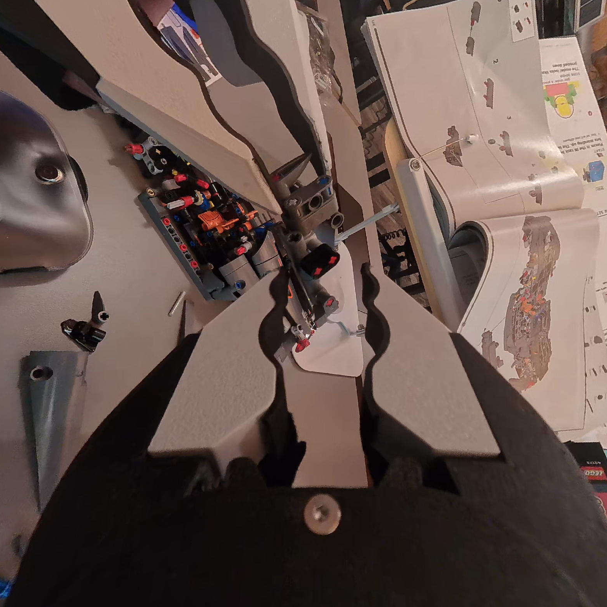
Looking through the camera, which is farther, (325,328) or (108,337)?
(325,328)

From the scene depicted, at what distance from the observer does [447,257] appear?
0.985 feet

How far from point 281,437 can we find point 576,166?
1.537ft

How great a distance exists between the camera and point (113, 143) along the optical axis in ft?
0.84

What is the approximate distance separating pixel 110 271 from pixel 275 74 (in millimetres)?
183

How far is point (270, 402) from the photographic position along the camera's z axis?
0.240 feet

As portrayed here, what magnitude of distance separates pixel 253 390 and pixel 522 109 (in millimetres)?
454

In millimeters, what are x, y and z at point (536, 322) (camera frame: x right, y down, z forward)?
(253, 21, 320)

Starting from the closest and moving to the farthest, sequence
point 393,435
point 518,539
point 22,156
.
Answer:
point 518,539 < point 393,435 < point 22,156

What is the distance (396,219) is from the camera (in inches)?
134.37

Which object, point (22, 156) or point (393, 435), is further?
point (22, 156)

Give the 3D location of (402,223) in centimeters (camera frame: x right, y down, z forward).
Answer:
(114.6, -93.0, 350.7)

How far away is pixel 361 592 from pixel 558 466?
4.5cm

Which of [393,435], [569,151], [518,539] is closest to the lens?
[518,539]

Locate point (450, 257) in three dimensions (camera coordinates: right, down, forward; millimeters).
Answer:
(153, -48, 313)

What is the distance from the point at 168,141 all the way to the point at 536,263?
32.4 centimetres

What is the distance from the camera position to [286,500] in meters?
0.05

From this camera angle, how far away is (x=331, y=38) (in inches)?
31.64

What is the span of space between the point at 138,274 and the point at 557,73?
0.54 meters

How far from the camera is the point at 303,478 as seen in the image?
321 mm

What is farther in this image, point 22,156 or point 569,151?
point 569,151

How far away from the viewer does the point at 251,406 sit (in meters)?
0.07

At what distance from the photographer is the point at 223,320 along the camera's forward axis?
0.10 metres
